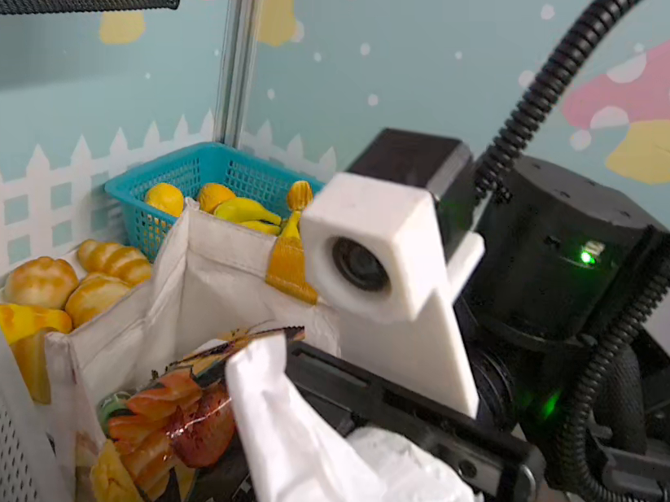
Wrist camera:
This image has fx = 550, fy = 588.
camera range to the dark-and-yellow snack packet at [184, 431]: 30.8 centimeters.
measured depth of the point at [612, 410]: 24.3 centimeters.
Euclidean distance the point at [102, 172] to the dark-and-yellow snack packet at [184, 431]: 50.0 centimeters.
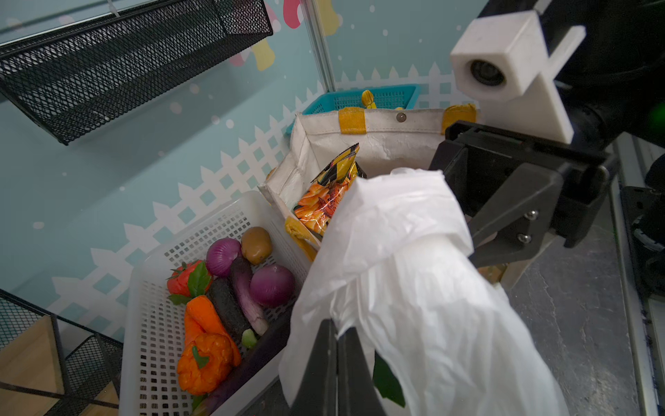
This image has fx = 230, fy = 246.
camera range to the tote at [378, 144]: 35.1 centimeters.
measured depth of the point at [214, 127]: 56.6 centimeters.
Euclidean distance the point at [142, 293] to the point at [175, 322]: 7.2 centimeters.
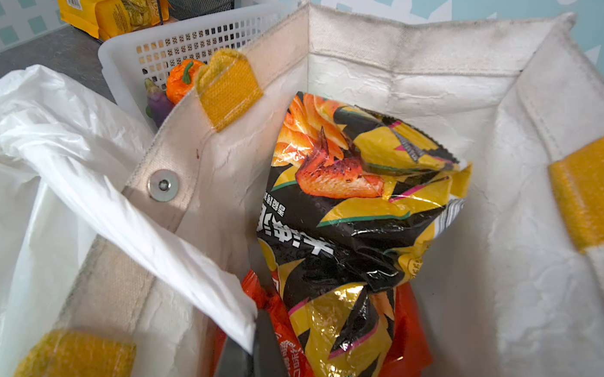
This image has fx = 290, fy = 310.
camera range to the snack packet at [362, 197]: 18.3 centimeters.
measured depth of the point at [297, 278]: 19.6 centimeters.
Euclidean distance the snack packet at [362, 197] to the point at [357, 227]: 1.8 centimeters.
